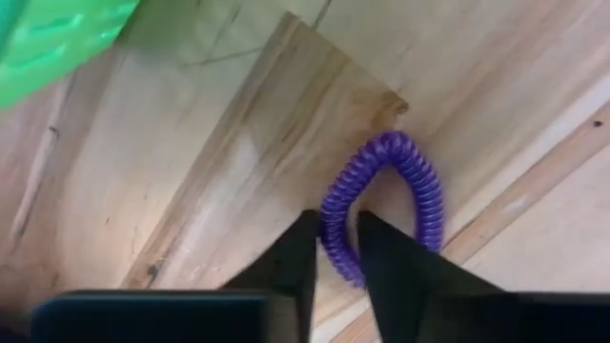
distant one of pixel (536,40), pixel (43,203): pixel (43,203)
depth at pixel (582,211) (inches): 3.6
pixel (550,190) z distance from camera (inches): 3.5
